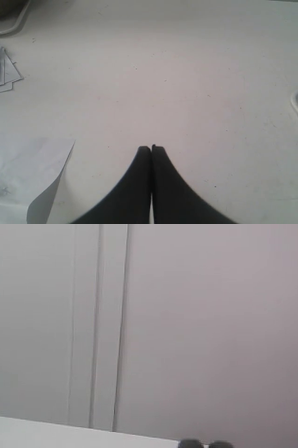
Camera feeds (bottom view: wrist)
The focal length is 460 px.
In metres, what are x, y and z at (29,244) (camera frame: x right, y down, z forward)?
(-0.277, -0.214, 1.150)

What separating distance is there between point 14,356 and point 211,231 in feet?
1.941

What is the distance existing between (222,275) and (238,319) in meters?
0.116

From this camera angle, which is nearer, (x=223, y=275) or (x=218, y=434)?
(x=223, y=275)

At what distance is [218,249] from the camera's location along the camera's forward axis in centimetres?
108.0

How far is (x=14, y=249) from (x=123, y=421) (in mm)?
508

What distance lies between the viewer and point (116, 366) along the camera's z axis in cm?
121.0

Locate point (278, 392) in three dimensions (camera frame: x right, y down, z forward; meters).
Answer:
(0.331, 0.145, 1.156)

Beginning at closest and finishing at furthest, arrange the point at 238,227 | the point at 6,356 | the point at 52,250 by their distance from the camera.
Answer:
the point at 238,227
the point at 52,250
the point at 6,356

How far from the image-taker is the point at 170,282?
3.686 feet

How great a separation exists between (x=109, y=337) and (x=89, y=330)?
2.13 inches

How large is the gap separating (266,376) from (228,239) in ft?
1.158

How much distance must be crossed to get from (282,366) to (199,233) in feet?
1.261

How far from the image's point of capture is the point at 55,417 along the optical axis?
1.282 metres

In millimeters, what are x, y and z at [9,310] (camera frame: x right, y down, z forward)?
(-339, -62, 1208)

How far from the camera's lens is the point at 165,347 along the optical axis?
1.175 metres

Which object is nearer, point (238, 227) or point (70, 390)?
point (238, 227)

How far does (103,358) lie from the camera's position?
47.65 inches

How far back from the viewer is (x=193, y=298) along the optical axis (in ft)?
3.693

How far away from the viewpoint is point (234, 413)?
1.196 meters

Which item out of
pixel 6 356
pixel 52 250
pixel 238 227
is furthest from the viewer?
pixel 6 356

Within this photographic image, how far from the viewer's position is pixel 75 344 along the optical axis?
1209mm
